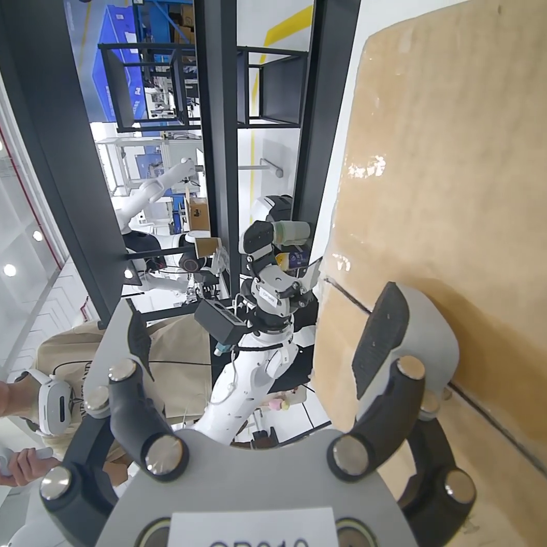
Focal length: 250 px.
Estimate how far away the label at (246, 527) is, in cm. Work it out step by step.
Real size ≈ 3.2 cm
Opposite edges: (170, 527), (335, 527)
Size in the image = 335 - 170 = 165 px
Depth = focal length · real size / size in the image = 250 · 3.2 / 165 = 4.8 cm
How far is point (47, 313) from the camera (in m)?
3.703
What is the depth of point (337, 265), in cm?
16.1
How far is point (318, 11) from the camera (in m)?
0.659
